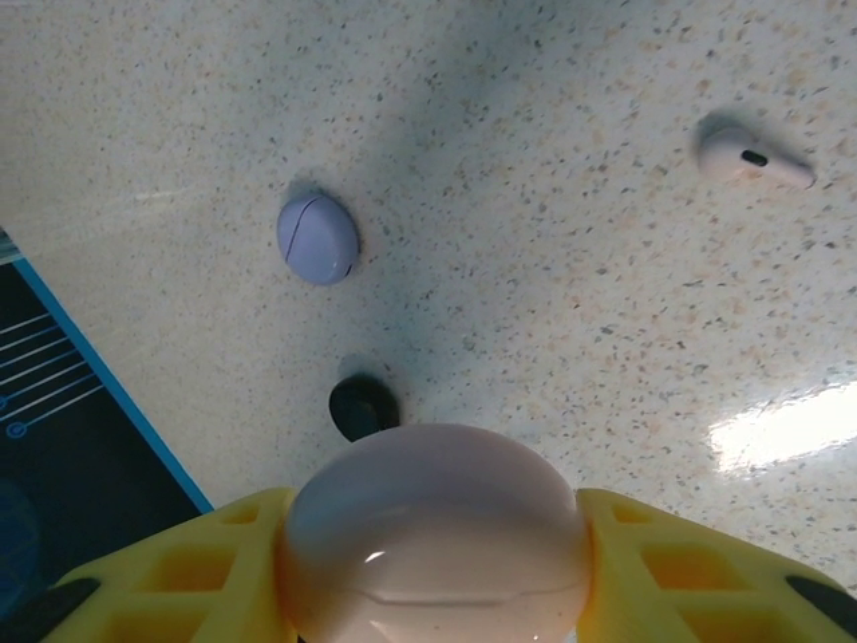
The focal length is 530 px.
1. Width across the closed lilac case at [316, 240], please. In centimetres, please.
4.8
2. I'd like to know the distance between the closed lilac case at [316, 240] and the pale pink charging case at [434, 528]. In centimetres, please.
21.9
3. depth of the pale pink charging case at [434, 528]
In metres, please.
0.072
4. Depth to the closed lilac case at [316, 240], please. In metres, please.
0.270
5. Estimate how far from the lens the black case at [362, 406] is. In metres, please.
0.311
